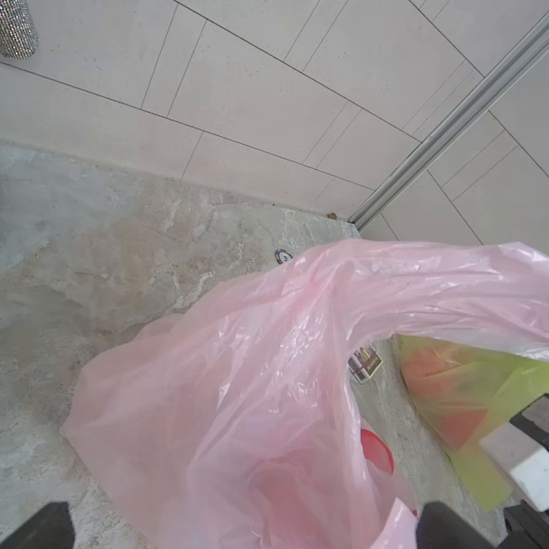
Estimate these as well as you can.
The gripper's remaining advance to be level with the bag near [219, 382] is 8.5 centimeters.
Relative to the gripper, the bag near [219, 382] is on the left.
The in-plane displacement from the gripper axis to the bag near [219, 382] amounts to 1.4 centimeters to the left and 2.9 centimeters down.
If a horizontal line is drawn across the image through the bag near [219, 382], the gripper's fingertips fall below it.
